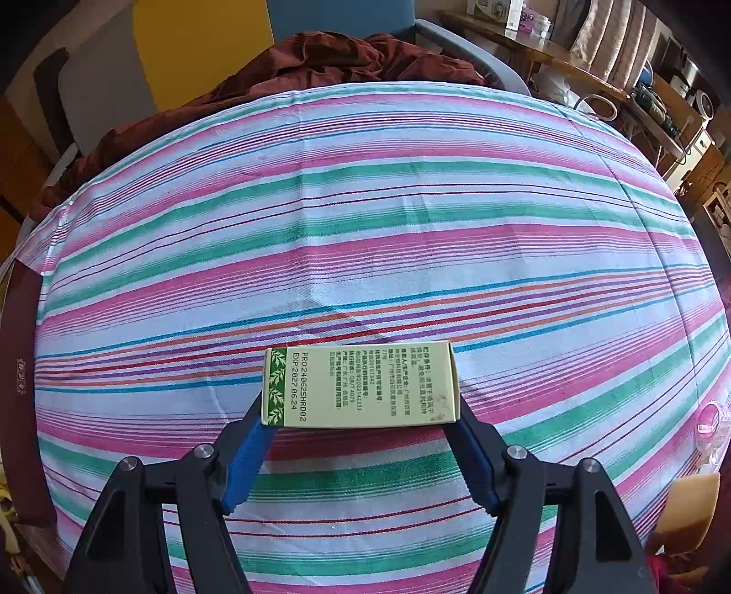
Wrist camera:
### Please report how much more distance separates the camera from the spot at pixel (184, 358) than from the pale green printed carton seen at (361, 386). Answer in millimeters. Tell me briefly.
Around 38 millimetres, I think.

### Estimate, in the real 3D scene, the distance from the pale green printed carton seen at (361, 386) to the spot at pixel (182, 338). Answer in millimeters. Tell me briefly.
Roughly 111 millimetres in a straight line.

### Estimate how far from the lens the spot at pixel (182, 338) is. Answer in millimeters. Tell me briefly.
It's 138 millimetres away.

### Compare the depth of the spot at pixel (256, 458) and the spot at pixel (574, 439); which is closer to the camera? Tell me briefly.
That's the spot at pixel (256, 458).

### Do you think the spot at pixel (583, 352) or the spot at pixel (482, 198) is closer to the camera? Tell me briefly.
The spot at pixel (583, 352), by the look of it.

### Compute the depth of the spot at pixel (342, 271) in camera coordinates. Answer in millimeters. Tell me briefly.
149 millimetres or so.

